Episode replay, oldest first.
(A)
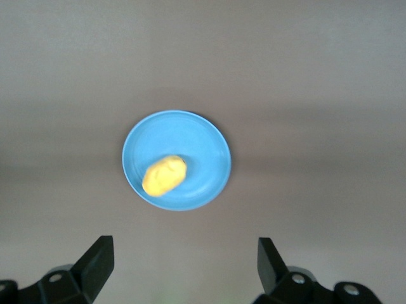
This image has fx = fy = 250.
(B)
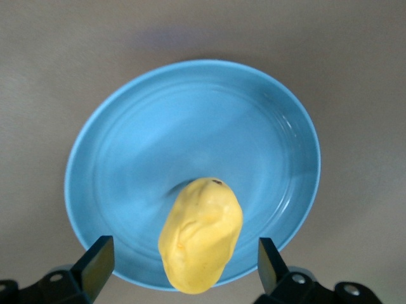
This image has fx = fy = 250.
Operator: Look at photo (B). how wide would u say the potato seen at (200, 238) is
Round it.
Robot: About 2 inches
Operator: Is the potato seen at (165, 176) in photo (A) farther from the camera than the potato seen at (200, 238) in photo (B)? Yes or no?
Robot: Yes
